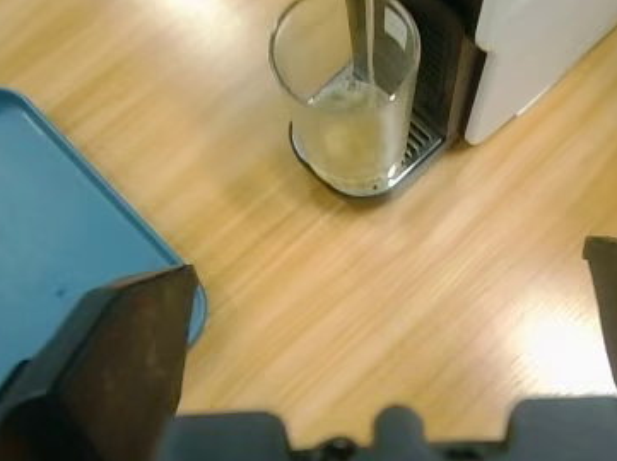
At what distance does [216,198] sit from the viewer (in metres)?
0.353

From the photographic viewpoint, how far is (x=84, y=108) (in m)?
0.388

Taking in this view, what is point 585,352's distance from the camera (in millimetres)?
286

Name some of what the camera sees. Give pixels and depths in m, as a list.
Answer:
- coffee (354,144): 0.275 m
- thin stream (361,24): 0.287 m

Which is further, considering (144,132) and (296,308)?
(144,132)

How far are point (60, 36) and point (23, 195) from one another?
12.3 cm

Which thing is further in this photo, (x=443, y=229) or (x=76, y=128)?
(x=76, y=128)

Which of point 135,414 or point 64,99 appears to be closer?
point 135,414

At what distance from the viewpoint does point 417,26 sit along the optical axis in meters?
0.267

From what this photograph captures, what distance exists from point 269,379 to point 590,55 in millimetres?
321

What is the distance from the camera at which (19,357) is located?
0.327 m

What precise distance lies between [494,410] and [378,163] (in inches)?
6.38

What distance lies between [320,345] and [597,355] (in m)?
0.172

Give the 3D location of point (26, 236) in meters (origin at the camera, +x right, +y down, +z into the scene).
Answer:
(-0.178, 0.006, 0.357)

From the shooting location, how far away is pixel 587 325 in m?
0.292

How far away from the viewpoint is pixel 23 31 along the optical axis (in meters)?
0.416

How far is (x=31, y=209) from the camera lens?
363mm

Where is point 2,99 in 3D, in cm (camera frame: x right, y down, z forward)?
(-20.4, -8.6, 39.2)
